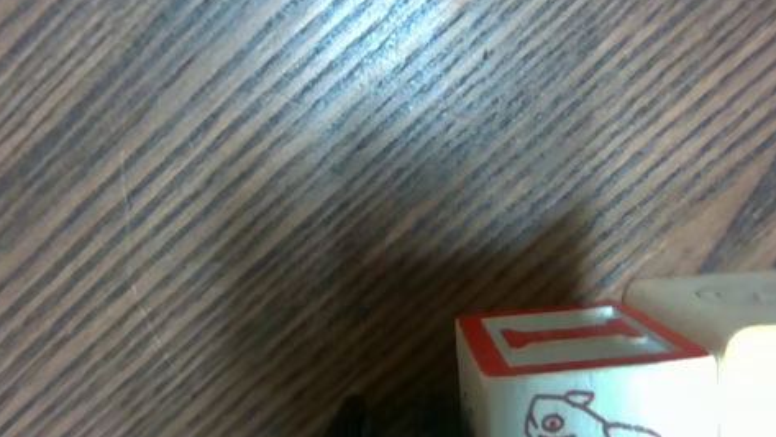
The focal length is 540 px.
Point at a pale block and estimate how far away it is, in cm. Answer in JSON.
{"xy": [588, 383], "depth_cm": 6.6}
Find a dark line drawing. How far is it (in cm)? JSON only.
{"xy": [570, 431], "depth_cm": 6.7}
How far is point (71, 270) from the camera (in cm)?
9.6
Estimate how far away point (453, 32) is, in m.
0.090
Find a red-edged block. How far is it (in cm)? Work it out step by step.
Location: (537, 340)
Edges: (469, 346), (671, 330)
Apparent size = √((671 - 469)² + (346 - 330)²) = 203 px
True size ≈ 2.9 cm
Distance from the camera = focal length × true size / apparent size = 540 × 2.9 / 203 = 7.7 cm
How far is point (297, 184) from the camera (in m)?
0.094
